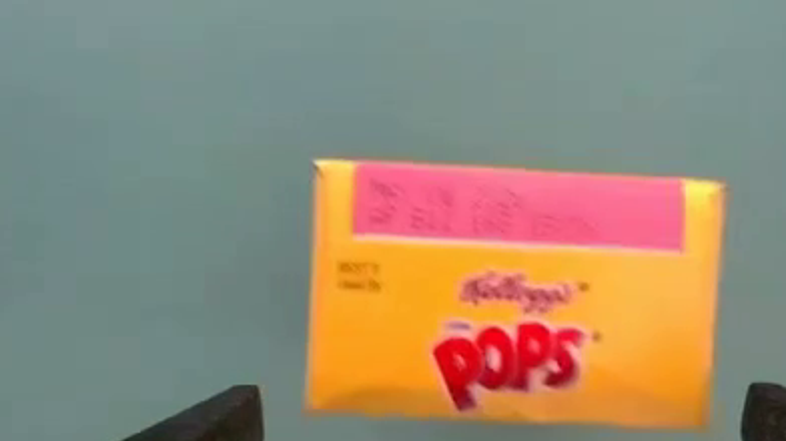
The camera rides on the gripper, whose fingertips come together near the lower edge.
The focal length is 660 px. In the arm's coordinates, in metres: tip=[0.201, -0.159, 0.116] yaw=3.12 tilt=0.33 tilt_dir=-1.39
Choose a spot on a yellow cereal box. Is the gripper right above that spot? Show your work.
Yellow cereal box: pixel (512, 293)
Spot straight below the gripper: (522, 420)
Offset right in the image ~ -0.001 m
Offset up in the image ~ 0.022 m
Image right, in the arm's axes = (cos(yaw), sin(yaw)) = (cos(3.12), sin(3.12)) = (-1.000, 0.022)
Image up, in the arm's axes = (-sin(yaw), cos(yaw)) = (-0.022, -1.000)
Move = offset right * image right + offset up * image up = -0.001 * (-1.000, 0.022) + 0.022 * (-0.022, -1.000) = (0.001, -0.022) m
Goal = tip + move = (0.201, -0.159) + (0.001, -0.022) = (0.202, -0.181) m
Length of the move = sqrt(0.001**2 + (-0.022)**2) = 0.022 m
Lined up (within 0.02 m)? 0.022 >= 0.02, so no
